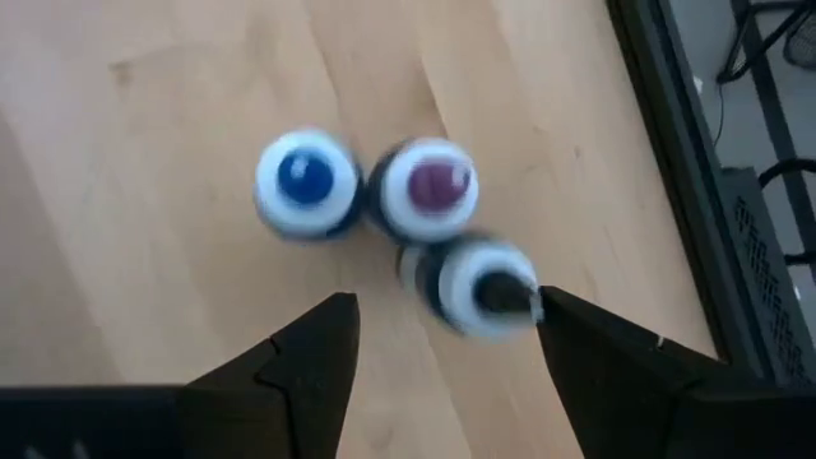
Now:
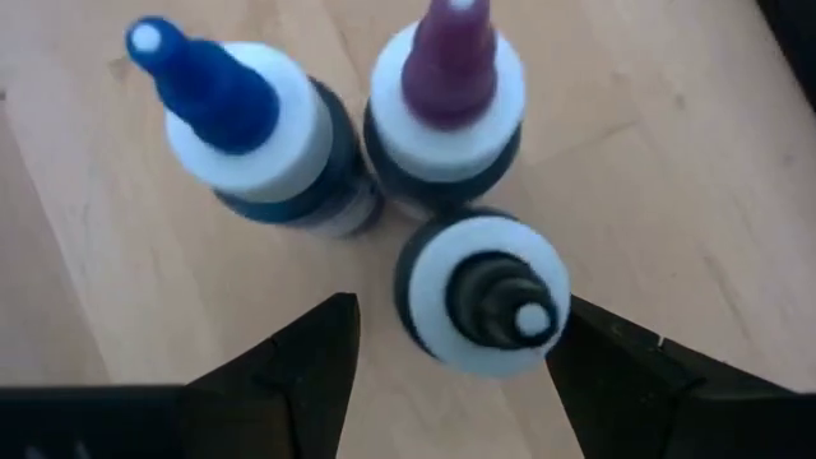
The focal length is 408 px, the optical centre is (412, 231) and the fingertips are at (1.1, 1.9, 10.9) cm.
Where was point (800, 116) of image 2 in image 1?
[651, 170]
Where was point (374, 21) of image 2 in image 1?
[355, 55]
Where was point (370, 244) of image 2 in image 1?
[341, 247]
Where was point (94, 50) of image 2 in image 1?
[96, 52]
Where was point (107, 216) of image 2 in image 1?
[104, 205]
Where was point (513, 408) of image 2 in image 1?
[445, 371]
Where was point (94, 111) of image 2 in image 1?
[94, 108]
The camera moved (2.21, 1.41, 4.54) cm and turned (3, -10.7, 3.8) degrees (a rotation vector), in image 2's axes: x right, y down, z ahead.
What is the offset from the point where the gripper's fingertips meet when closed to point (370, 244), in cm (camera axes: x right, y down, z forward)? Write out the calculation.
Match in image 1: (341, 247)
Lens distortion: small
With the camera's turn undone = (341, 247) rotated by (-3, 10.7, -3.8) degrees = (420, 270)
Disparity in x = 420 − 370 = 50 px
Pixels from centre = 420 − 412 = 8 px
Depth = (focal length × move right − pixels from centre × move ahead) / disparity = (408 × 2.21 − 8 × 4.54) / 50 = (901.68 − 36.32) / 50 = 865.36 / 50 = 17.3 cm
Right of the camera = (x − centre x) × depth / focal length = (370 − 412) × 17.3 / 408 = -1.8 cm
Down from the camera = (y − centre y) × depth / focal length = (244 − 231) × 17.3 / 408 = 0.6 cm
From the fingertips = (right, down, depth) − fingertips = (-1.8, 0.6, 17.3) − (1.1, 1.9, 10.9) = (-2.9, -1.3, 6.4) cm
Between the fingers? no
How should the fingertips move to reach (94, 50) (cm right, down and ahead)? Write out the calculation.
Match in image 1: (96, 52)
Lens distortion: small
With the camera's turn undone = (96, 52) rotated by (-3, 10.7, -3.8) degrees = (199, 111)
Disparity in x = 199 − 94 = 105 px
Pixels from centre = 199 − 412 = -213 px
Depth = (focal length × move right − pixels from centre × move ahead) / disparity = (408 × 2.21 − (-213) × 4.54) / 105 = (901.68 − (-967.02)) / 105 = 1868.7 / 105 = 17.8 cm
Right of the camera ≈ -14.1 cm
Down from the camera ≈ -8.0 cm
From the fingertips = (right, down, depth) − fingertips = (-14.1, -8.0, 17.8) − (1.1, 1.9, 10.9) = (-15.2, -9.9, 6.9) cm
Between the fingers? no
